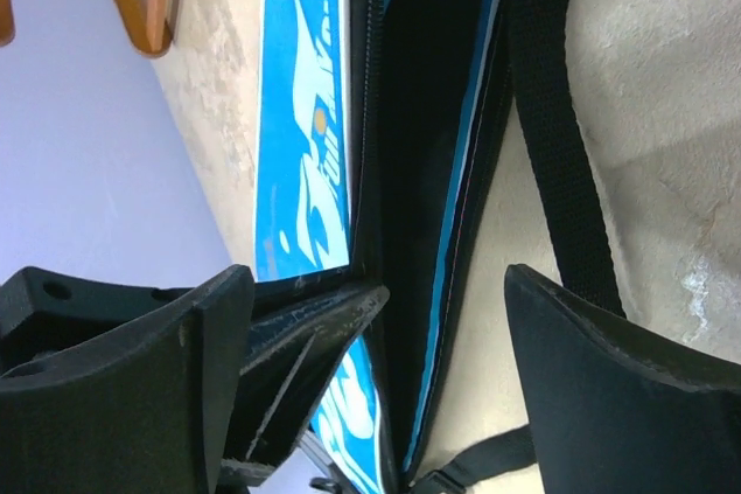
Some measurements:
lateral correction for the black strap at (x=503, y=453): 2.5 inches right
